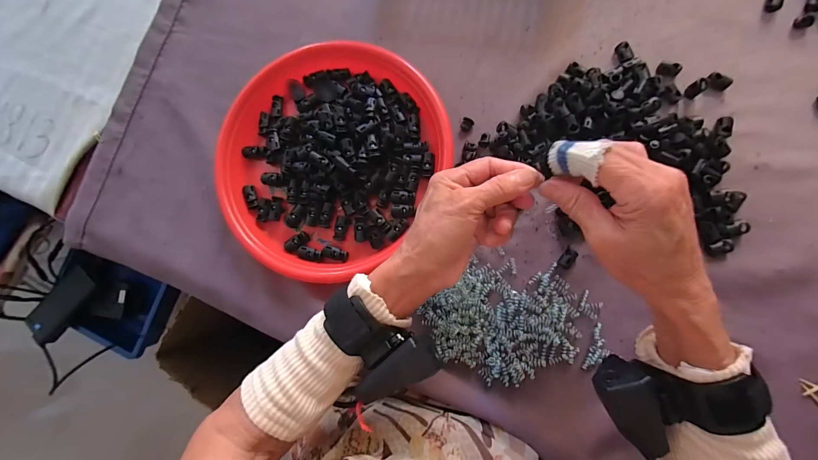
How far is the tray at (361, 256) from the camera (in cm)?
37.8
